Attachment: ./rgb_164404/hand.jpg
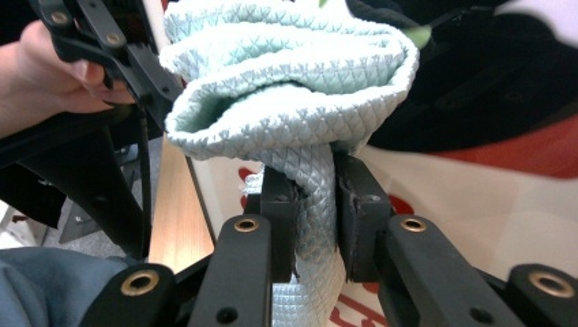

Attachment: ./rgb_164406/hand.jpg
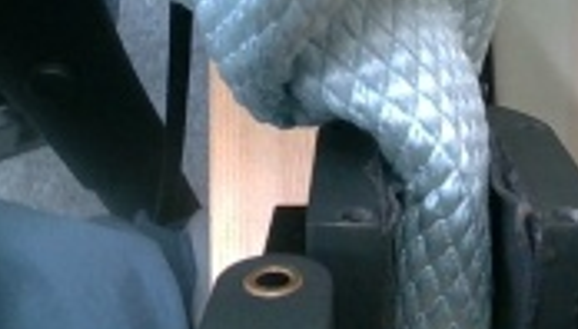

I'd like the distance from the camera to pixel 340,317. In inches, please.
Approximately 3.0 in
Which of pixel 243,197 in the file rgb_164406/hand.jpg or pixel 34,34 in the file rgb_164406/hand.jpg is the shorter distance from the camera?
Pixel 243,197 in the file rgb_164406/hand.jpg
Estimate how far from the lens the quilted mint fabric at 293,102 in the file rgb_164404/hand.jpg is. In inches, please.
Approximately 2.8 in
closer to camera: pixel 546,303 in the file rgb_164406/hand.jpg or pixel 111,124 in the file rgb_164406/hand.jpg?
Pixel 546,303 in the file rgb_164406/hand.jpg
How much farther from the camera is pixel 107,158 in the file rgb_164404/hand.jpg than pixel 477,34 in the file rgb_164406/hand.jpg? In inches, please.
10.5 in
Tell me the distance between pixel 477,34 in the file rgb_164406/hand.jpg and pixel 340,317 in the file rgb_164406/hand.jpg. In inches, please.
Approximately 1.5 in
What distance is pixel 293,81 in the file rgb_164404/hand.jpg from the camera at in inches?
Approximately 3.0 in
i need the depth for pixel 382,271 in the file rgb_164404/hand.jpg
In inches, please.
Approximately 2.8 in
